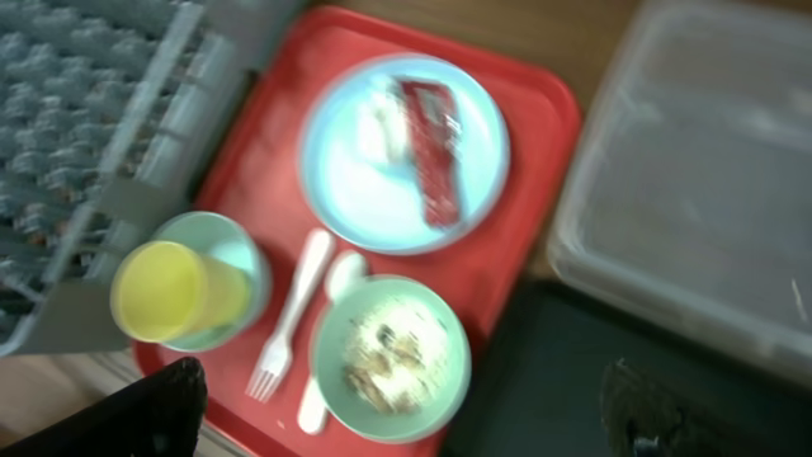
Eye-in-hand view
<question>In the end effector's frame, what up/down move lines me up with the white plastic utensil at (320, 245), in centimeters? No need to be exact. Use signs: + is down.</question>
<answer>10</answer>
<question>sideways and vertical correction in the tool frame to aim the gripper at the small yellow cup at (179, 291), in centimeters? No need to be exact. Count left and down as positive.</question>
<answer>(18, 11)</answer>
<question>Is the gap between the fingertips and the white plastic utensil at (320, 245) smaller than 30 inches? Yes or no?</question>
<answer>yes</answer>
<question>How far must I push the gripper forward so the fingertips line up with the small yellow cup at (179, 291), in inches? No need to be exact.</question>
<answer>8</answer>
